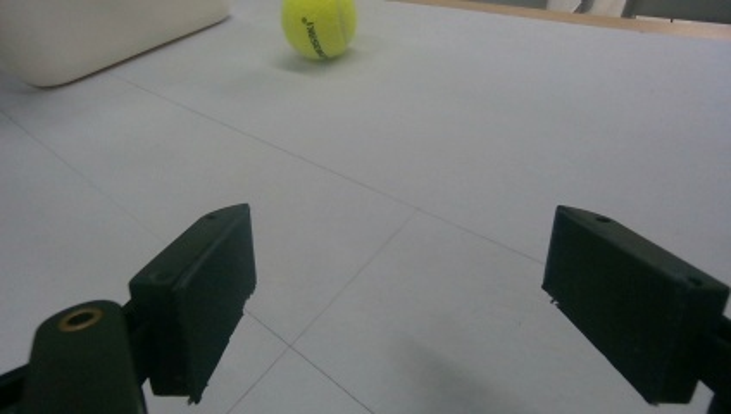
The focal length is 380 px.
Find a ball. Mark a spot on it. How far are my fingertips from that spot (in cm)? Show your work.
Where the fingertips would meet: at (394, 235), depth ≈ 11.2 cm
Ball: at (319, 26), depth ≈ 30.9 cm
Forward = object depth - fingertip depth = 30.9 - 11.2 = 19.7 cm
Right of the fingertips ≈ -4.6 cm
Down from the fingertips ≈ -15.8 cm
Total distance = √(forward² + right² + down²) = √(19.7² + (-4.6)² + (-15.8)²) = 25.7 cm
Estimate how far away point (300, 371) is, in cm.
14.0
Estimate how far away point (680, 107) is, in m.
0.24
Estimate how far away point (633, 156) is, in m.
0.21
